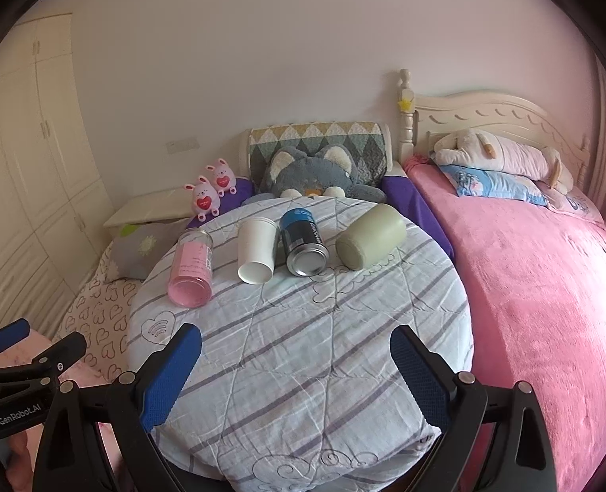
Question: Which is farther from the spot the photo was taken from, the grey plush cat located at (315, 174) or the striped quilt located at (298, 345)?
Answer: grey plush cat

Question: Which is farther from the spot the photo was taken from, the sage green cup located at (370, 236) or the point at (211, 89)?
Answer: point at (211, 89)

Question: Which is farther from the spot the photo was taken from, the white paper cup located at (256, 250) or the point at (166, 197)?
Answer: point at (166, 197)

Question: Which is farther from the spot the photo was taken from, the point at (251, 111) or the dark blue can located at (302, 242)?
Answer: point at (251, 111)

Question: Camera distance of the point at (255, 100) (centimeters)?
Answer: 115

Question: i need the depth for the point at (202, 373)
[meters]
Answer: 0.25

